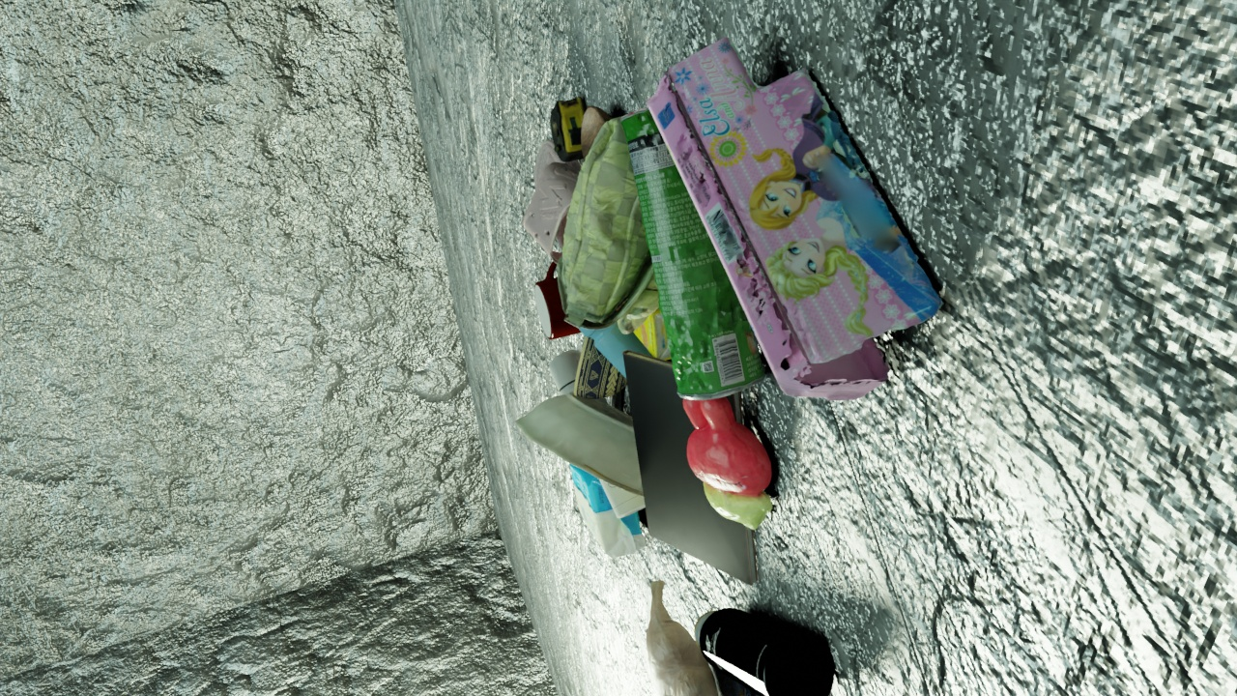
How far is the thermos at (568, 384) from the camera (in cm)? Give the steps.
Opposite edges: (561, 353), (628, 515)
Real size across the line of sight: about 22.7 cm
Size in pixels = sqrt((628 - 561)^2 + (515 - 353)^2) = 175 px
Focal length: about 890 px
Distance from the camera = focal length * real size / size in pixels = 890 * 22.7 / 175 = 115.4 cm
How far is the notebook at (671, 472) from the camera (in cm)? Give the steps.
Opposite edges: (631, 352), (746, 583)
Real size across the line of sight: about 24.6 cm
Size in pixels = sqrt((746 - 631)^2 + (583 - 352)^2) = 258 px
Distance from the camera = focal length * real size / size in pixels = 890 * 24.6 / 258 = 84.9 cm
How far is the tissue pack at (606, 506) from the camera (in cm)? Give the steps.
Opposite edges: (573, 465), (628, 554)
Real size across the line of sight: about 14.9 cm
Size in pixels = sqrt((628 - 573)^2 + (554 - 465)^2) = 105 px
Distance from the camera = focal length * real size / size in pixels = 890 * 14.9 / 105 = 126.3 cm
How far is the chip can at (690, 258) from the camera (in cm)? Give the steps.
Opposite edges: (646, 110), (709, 399)
Real size across the line of sight: about 22.7 cm
Size in pixels = sqrt((709 - 646)^2 + (399 - 110)^2) = 296 px
Distance from the camera = focal length * real size / size in pixels = 890 * 22.7 / 296 = 68.3 cm
